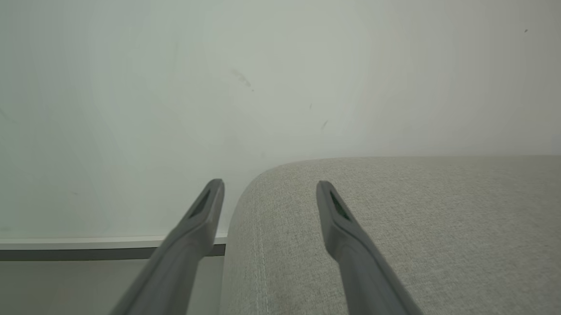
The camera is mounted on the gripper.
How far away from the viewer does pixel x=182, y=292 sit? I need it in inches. 2.6 in.
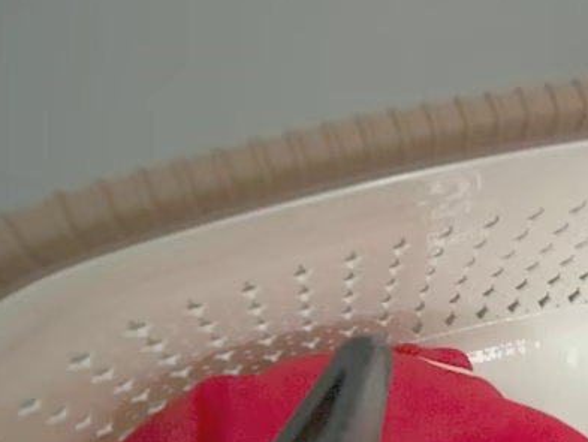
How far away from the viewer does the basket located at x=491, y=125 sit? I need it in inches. 6.2 in.
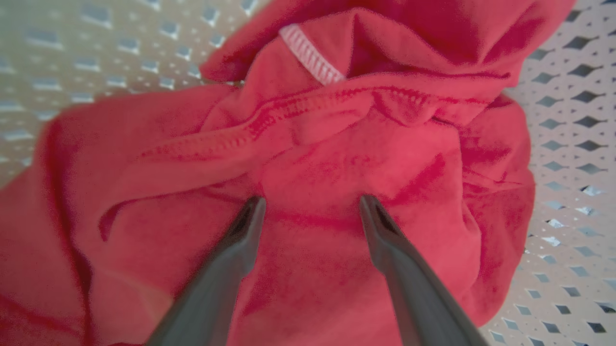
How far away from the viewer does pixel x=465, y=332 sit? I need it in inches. 2.0 in.
